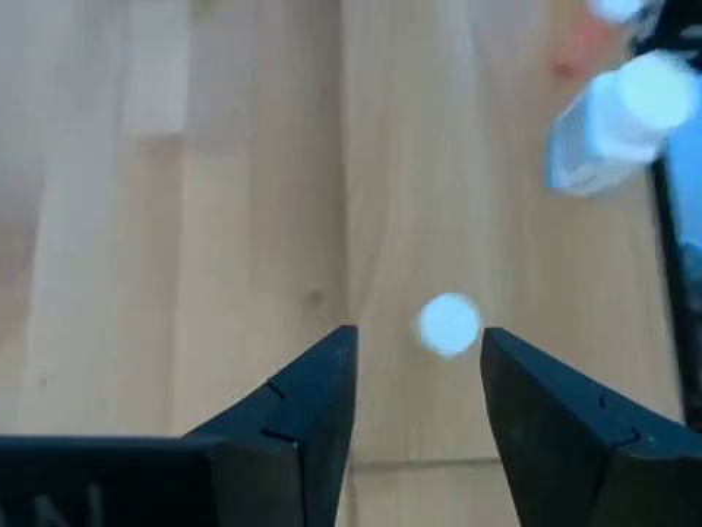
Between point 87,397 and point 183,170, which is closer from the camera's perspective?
point 87,397

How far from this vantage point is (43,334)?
0.318 m

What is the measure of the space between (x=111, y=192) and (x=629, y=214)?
1.155 ft

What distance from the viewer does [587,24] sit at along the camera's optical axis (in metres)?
0.273

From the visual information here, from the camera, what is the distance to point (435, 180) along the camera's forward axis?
0.987 ft

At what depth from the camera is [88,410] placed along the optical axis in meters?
0.309

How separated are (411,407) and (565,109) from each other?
222 mm

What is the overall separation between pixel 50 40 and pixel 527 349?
415 millimetres

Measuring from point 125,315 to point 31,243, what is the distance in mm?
82

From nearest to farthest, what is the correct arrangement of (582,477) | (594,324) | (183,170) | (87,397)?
(582,477)
(594,324)
(87,397)
(183,170)

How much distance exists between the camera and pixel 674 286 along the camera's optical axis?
0.315m

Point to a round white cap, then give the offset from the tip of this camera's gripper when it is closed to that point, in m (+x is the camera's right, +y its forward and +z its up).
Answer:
(449,322), offset (0.031, 0.116, -0.009)

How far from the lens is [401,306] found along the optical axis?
28.5 cm

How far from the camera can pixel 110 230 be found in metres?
0.333

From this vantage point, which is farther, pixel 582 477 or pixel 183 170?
pixel 183 170

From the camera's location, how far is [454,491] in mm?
303

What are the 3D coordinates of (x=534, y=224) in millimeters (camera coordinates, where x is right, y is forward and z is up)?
(118, 296, 25)

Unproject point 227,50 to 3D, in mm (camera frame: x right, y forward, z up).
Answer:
(-93, 363, 161)
